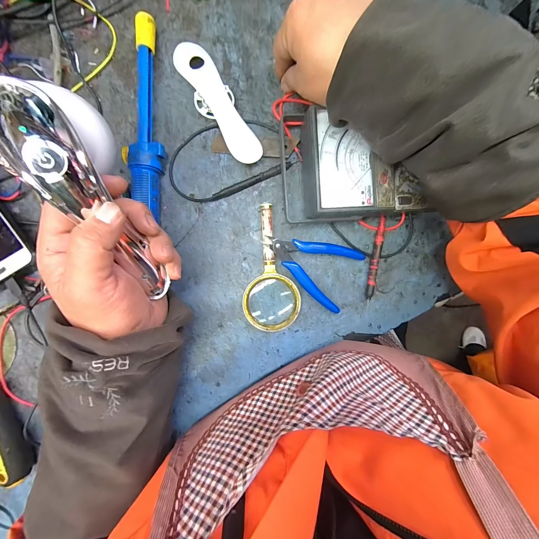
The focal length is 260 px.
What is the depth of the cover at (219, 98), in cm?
29.7
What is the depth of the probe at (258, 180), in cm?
30.6
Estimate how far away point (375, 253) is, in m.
0.314
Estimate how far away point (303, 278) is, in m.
0.303
